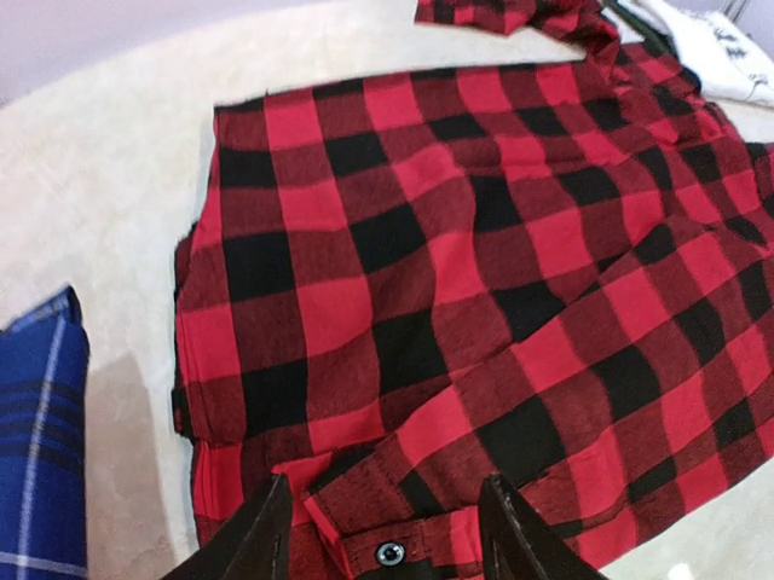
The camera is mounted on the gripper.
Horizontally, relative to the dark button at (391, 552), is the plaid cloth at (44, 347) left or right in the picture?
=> Left.
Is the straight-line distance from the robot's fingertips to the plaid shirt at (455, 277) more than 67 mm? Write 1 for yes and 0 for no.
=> 1
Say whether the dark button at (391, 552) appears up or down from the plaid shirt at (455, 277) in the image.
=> Down.
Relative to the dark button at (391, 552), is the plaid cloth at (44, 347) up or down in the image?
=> Up.
